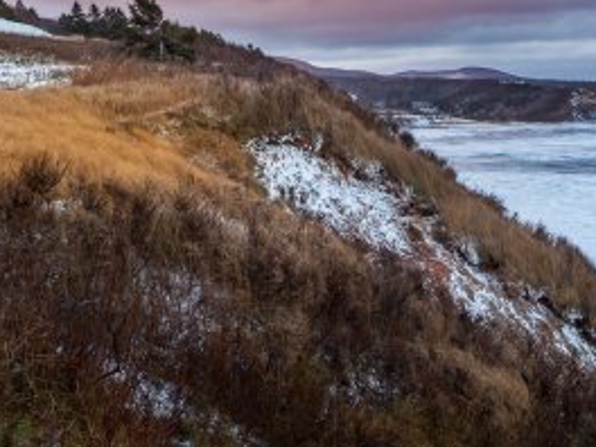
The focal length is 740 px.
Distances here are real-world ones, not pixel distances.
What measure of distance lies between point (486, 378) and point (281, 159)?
347 inches

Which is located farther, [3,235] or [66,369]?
[3,235]

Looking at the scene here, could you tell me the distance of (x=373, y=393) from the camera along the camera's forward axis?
7844mm

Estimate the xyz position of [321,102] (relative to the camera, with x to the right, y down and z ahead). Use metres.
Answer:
(0.65, -3.45, 20.83)

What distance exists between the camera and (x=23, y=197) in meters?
8.93

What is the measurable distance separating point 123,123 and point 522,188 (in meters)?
30.1

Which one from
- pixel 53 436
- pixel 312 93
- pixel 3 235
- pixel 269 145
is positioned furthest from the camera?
pixel 312 93

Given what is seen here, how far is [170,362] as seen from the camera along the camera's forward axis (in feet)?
20.5

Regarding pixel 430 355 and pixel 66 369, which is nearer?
pixel 66 369

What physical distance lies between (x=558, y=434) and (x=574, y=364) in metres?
2.89

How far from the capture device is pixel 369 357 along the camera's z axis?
8.35 m

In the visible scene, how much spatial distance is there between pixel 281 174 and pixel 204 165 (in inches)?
68.6

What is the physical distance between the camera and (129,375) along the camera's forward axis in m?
5.45

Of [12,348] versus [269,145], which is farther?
[269,145]

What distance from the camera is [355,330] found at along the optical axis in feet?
28.7

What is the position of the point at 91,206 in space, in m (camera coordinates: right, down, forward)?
(-2.79, -0.23, 9.78)

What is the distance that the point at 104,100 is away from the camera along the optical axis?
1711 cm

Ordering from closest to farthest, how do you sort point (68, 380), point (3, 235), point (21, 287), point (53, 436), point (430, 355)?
point (53, 436), point (68, 380), point (21, 287), point (3, 235), point (430, 355)

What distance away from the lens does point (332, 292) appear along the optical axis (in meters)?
9.67

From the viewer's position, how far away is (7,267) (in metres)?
6.47

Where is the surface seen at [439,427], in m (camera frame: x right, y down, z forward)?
(1.39, 2.03, 7.91)

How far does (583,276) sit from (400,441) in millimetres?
11688

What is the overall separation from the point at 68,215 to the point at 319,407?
421 cm
